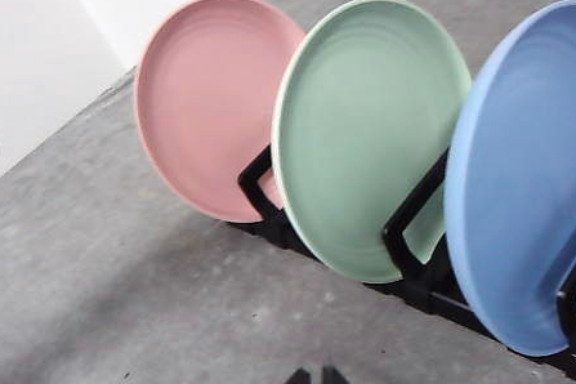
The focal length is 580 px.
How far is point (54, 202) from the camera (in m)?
0.742
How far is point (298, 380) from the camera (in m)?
0.113
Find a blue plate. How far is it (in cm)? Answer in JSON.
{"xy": [550, 139], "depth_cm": 35.2}
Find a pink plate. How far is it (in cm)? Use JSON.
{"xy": [213, 66], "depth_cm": 52.5}
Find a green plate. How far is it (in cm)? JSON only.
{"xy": [375, 83], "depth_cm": 42.3}
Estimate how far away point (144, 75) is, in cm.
48.4
